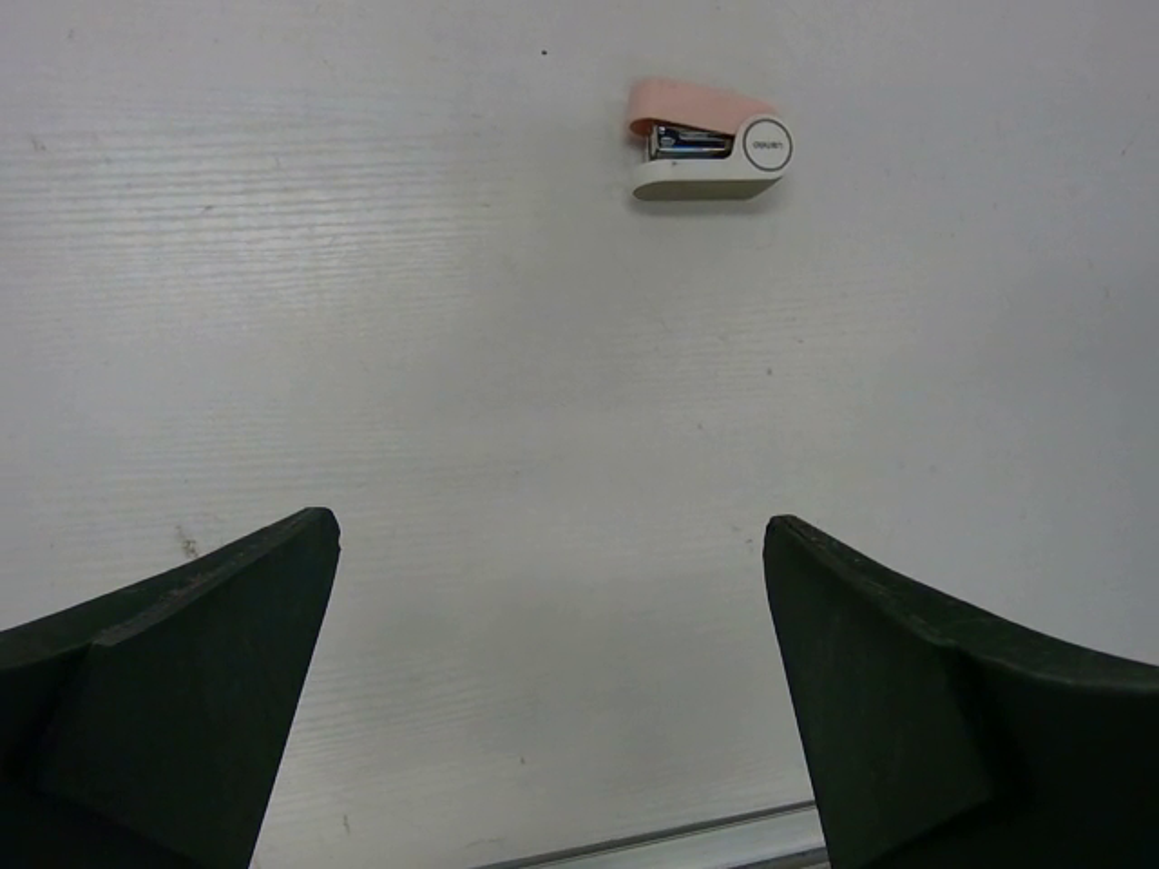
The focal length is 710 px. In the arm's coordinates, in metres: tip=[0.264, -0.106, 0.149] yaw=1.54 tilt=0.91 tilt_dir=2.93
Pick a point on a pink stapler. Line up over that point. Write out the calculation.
Pink stapler: at (714, 143)
Spot straight below the gripper: (480, 490)
Error right in the image ~ 0.088 m
Error up in the image ~ 0.137 m
Image right, in the arm's axes = (cos(yaw), sin(yaw)) = (cos(1.54), sin(1.54)) = (0.031, 1.000)
Image up, in the arm's axes = (-sin(yaw), cos(yaw)) = (-1.000, 0.031)
Move = error right * image right + error up * image up = 0.088 * (0.031, 1.000) + 0.137 * (-1.000, 0.031) = (-0.134, 0.092) m
Goal = tip + move = (0.264, -0.106) + (-0.134, 0.092) = (0.130, -0.014) m
Length of the move = sqrt((-0.134)**2 + 0.092**2) = 0.163 m
Lined up before the move (within 0.02 m)? 0.163 >= 0.02, so no
